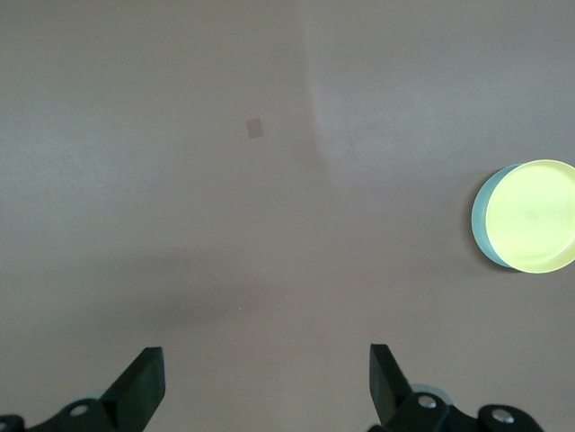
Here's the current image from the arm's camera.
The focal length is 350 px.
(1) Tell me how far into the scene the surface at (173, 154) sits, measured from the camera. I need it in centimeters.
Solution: 57.3 cm from the camera.
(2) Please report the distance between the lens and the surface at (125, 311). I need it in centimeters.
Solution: Its depth is about 60.2 cm.
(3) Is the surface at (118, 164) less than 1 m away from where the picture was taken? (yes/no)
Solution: Yes.
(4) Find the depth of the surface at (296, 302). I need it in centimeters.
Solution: Around 60.6 cm.
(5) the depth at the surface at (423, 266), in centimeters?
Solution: The surface at (423, 266) sits about 60.3 cm away.
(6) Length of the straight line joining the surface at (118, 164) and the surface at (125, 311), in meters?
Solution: Around 0.253 m.
